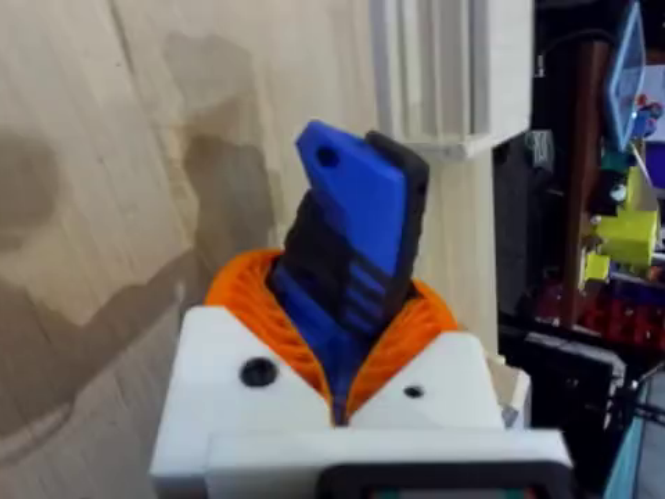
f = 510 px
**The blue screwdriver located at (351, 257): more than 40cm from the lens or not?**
no

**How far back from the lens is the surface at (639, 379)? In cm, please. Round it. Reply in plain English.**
Roughly 163cm from the viewpoint.

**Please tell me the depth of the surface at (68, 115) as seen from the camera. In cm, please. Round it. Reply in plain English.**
I'd estimate 16cm.

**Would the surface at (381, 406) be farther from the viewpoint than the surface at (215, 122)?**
no

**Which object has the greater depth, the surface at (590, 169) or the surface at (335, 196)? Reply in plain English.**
The surface at (590, 169) is further away.

